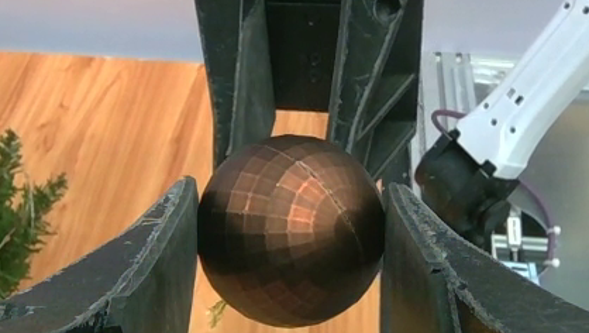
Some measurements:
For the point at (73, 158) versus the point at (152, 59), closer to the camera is the point at (73, 158).
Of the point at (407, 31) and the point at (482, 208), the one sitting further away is the point at (482, 208).
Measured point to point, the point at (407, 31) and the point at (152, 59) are 718 millimeters apart.
